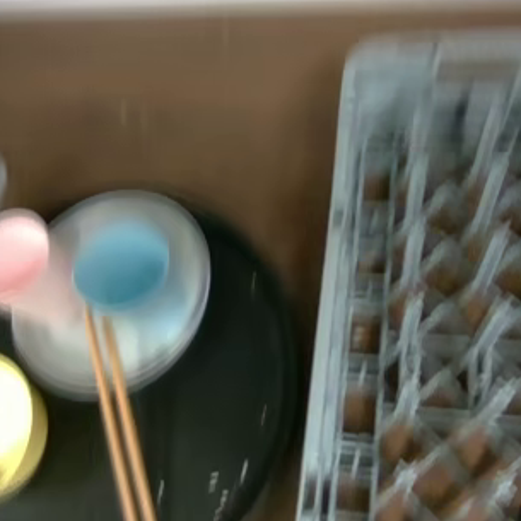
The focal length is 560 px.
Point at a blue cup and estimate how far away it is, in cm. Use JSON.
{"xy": [122, 258], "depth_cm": 44.8}
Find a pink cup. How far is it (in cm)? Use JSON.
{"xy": [16, 270], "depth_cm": 44.8}
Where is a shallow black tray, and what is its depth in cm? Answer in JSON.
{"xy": [217, 407], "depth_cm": 44.7}
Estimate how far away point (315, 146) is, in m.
0.54
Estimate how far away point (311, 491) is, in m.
0.32
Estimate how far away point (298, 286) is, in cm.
47.9
